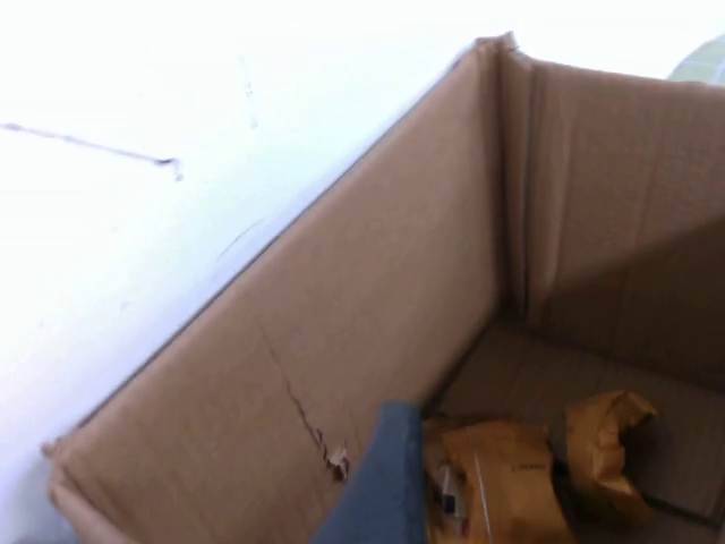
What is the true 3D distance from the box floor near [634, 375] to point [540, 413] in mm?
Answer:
71mm
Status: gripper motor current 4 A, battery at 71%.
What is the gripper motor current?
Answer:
The gripper motor current is 4 A.
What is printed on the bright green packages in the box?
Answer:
The packages are orange-brown, not green.
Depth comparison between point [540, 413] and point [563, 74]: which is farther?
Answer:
point [540, 413]
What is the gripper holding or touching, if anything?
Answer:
Possibly a package, but contact isn't clear.
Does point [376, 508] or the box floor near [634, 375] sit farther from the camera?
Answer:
the box floor near [634, 375]
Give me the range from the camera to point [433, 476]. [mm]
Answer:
409mm
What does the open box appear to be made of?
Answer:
It seems to be made of corrugated cardboard.
